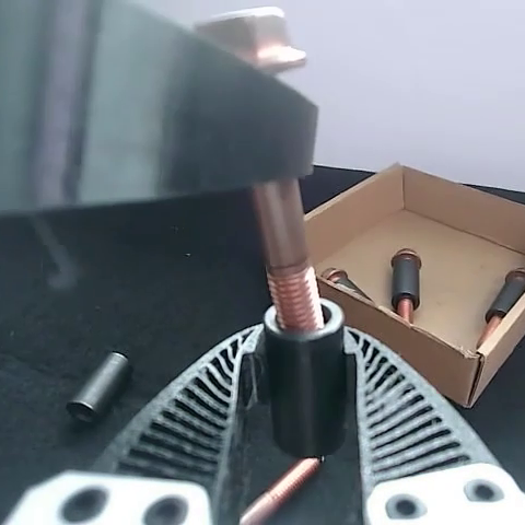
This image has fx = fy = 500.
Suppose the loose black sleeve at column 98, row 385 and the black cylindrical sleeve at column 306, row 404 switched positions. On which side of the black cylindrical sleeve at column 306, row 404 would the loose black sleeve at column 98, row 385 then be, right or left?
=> right
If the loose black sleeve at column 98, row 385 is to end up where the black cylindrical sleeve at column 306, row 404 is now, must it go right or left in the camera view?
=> right
